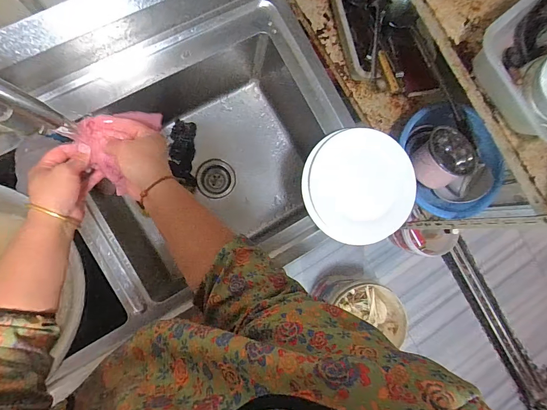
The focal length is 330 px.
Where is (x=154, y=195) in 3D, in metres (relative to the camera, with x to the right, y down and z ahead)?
(-0.152, -0.012, 0.418)

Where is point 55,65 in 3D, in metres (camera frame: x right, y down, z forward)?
(-0.407, -0.261, 0.610)

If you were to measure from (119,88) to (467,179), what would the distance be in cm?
86.1

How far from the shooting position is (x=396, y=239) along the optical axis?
1.41 m

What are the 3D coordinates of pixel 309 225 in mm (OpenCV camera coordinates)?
(77, 45, 703)

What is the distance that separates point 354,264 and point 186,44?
117.1cm

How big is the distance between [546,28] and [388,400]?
73.7cm

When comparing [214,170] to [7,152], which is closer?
[7,152]

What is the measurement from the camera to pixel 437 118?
89.4cm

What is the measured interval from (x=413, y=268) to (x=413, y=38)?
937mm

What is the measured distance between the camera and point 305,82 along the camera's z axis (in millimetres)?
737

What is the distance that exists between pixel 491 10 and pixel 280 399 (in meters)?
0.79

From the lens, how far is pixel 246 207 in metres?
0.94

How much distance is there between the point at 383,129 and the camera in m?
1.01

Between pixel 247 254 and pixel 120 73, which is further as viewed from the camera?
pixel 120 73

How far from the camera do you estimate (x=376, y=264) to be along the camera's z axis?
1503 mm

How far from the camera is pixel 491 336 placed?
62.03 inches

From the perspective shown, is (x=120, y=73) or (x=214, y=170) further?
(x=214, y=170)

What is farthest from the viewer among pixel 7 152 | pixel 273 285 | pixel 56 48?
pixel 7 152

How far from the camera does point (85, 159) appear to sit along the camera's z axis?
476mm

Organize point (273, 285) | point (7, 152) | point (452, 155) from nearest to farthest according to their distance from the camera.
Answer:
1. point (273, 285)
2. point (7, 152)
3. point (452, 155)

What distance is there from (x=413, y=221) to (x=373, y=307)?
43.2cm

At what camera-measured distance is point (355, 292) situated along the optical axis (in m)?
1.31
